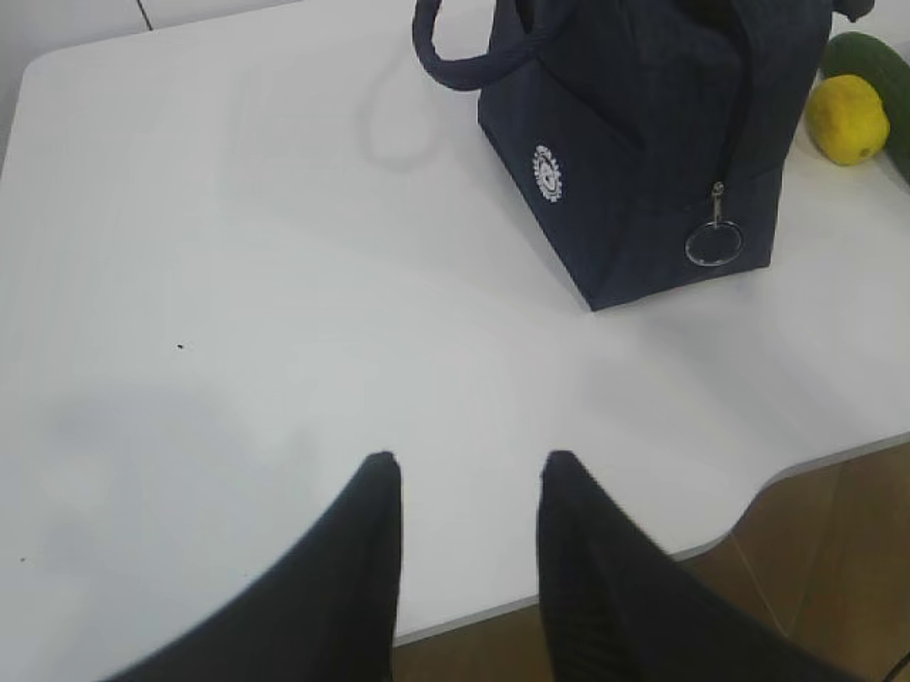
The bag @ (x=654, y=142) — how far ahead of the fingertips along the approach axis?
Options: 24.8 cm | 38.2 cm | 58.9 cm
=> 24.8 cm
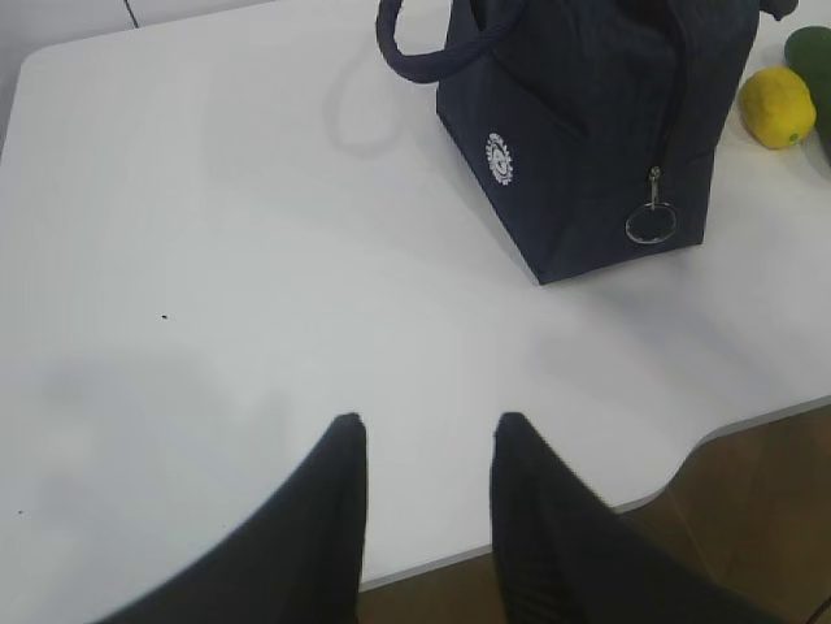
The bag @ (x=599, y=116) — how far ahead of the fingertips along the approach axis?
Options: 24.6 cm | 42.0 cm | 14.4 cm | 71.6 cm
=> 24.6 cm
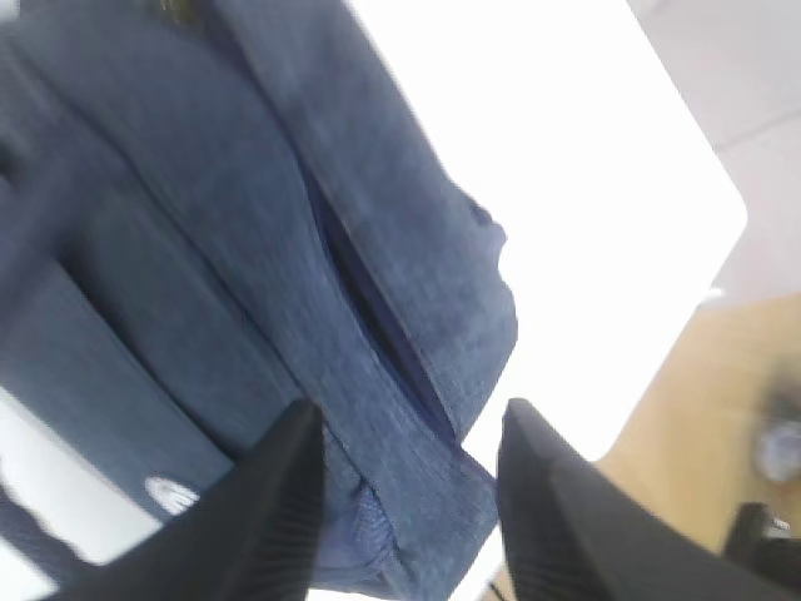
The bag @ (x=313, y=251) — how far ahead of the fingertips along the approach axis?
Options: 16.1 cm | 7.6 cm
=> 7.6 cm
